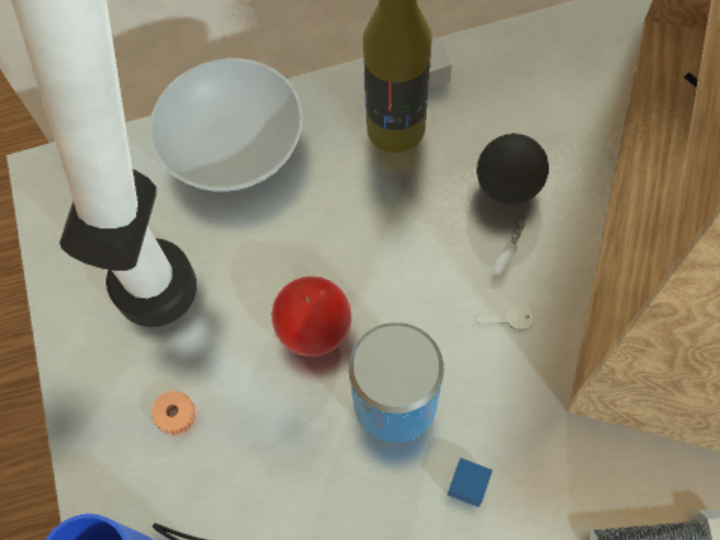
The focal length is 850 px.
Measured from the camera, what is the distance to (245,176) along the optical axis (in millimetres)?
848

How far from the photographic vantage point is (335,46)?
3.727 feet

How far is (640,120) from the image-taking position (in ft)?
2.813

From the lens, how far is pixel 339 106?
88.5 cm

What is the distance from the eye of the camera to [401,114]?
80.0cm

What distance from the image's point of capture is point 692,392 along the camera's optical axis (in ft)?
2.050

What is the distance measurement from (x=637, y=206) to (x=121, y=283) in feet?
1.598

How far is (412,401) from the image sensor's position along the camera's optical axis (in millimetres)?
642

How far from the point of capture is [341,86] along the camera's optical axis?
895 mm

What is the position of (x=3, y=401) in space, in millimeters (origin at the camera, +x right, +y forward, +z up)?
(-717, 1663, -264)

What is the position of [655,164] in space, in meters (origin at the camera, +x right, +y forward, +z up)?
(0.285, 0.837, 0.102)

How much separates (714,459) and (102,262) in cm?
53.8

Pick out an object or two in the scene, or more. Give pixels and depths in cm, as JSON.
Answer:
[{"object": "gear", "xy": [179, 419], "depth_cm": 73.9}, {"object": "plug", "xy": [508, 251], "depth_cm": 79.8}, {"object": "ball", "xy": [513, 168], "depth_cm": 77.6}, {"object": "bottle", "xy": [397, 55], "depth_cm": 72.7}]

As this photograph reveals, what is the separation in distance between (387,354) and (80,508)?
0.309 metres

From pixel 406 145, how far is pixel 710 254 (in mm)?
444
